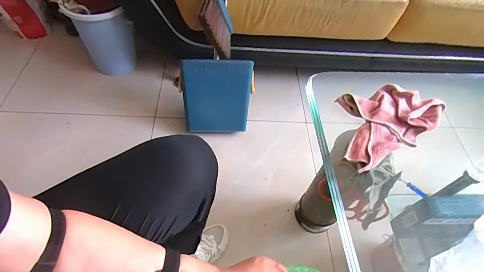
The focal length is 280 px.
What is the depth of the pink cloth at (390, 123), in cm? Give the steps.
Endpoints: (335, 101), (444, 102)
Real size ≈ 19.2 cm
Size in the image = √((444 - 335)² + (102 - 101)²) = 109 px
Distance = focal length · real size / size in the image = 280 · 19.2 / 109 = 49.3 cm
